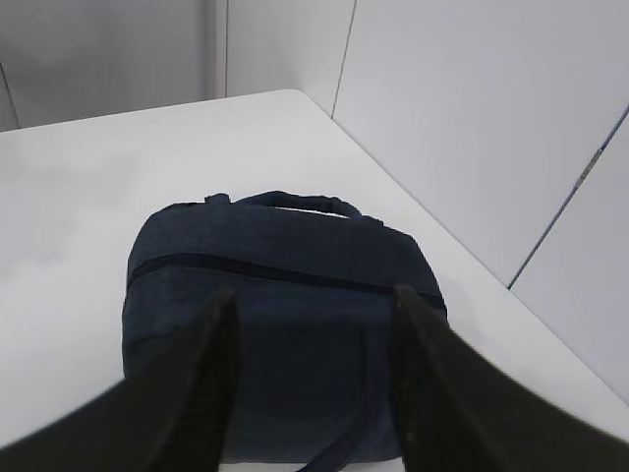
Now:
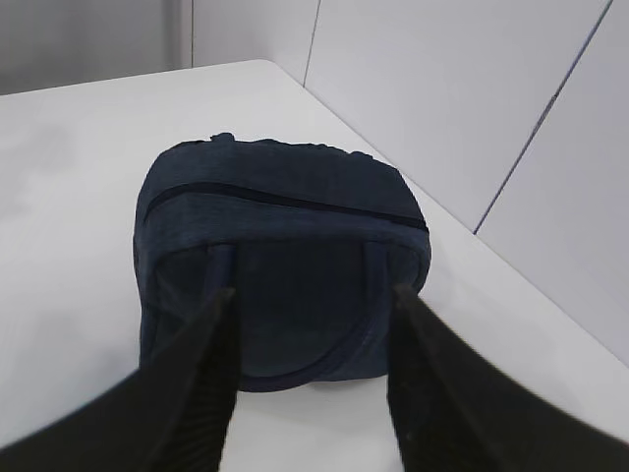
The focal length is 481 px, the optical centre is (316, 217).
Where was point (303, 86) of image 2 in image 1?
[331, 117]
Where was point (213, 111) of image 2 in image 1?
[236, 146]
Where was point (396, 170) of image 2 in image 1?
[411, 236]
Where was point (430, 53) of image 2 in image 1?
[463, 93]
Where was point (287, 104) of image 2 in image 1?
[313, 138]
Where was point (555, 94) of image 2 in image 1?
[601, 147]
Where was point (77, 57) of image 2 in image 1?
[114, 83]
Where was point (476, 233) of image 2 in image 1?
[510, 288]
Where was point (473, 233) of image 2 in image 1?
[507, 288]
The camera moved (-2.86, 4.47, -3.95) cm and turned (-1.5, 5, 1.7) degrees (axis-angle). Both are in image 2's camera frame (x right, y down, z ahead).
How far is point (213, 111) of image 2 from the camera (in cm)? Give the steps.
Same point in image 1: (236, 146)
Lens distortion: small
Corrected for the turn = (236, 146) rotated by (1.5, -5, -1.7) degrees = (189, 135)
Parallax in x = 189 - 213 = -24 px
Pixels from centre = 189 - 316 = -127 px
Depth = (focal length × move right - pixels from centre × move ahead) / parallax = (481 × (-2.86) - (-127) × (-3.95)) / (-24) = (-1375.66 - 501.65) / (-24) = -1877.31 / (-24) = 78.2 cm
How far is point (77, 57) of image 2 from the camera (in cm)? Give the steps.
Same point in image 1: (114, 83)
Lens distortion: small
Corrected for the turn = (114, 83) rotated by (1.5, -5, -1.7) degrees = (56, 70)
Parallax in x = 56 - 77 = -21 px
Pixels from centre = 56 - 316 = -260 px
Depth = (focal length × move right - pixels from centre × move ahead) / parallax = (481 × (-2.86) - (-260) × (-3.95)) / (-21) = (-1375.66 - 1027) / (-21) = -2402.66 / (-21) = 114.4 cm
